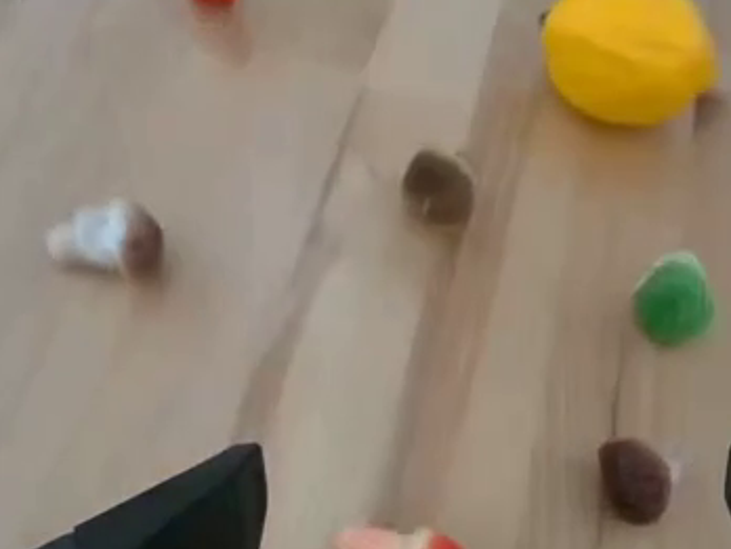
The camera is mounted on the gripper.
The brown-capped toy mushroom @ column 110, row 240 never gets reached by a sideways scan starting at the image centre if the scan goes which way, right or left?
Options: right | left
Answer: right
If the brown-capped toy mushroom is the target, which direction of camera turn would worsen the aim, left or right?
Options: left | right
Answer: right
